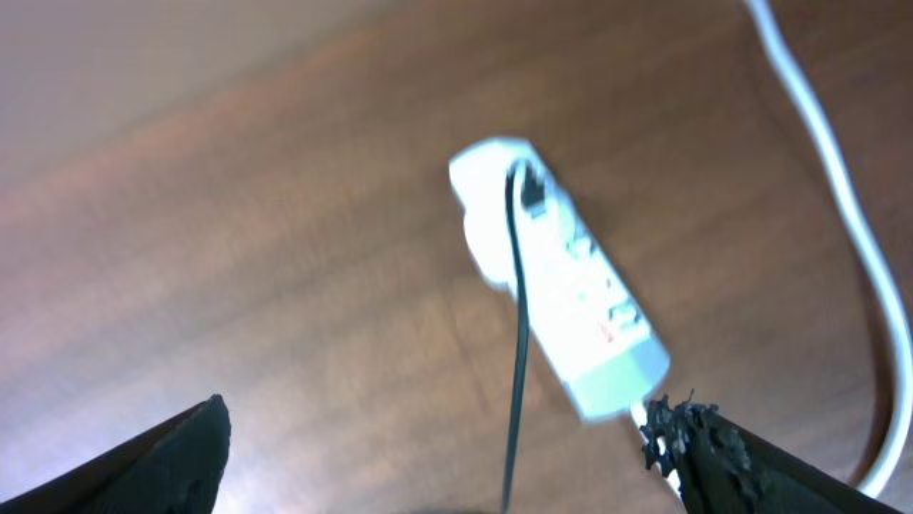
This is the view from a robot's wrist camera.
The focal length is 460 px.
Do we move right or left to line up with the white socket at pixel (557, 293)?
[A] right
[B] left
[A]
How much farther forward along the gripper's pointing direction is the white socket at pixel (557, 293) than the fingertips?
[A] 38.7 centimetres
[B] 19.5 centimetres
[B]
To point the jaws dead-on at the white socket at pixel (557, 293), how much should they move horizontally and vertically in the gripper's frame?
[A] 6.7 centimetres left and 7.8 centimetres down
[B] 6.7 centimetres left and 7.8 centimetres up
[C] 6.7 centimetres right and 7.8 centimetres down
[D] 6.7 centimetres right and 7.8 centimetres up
[C]
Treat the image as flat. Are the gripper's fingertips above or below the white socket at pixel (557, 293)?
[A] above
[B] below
[B]
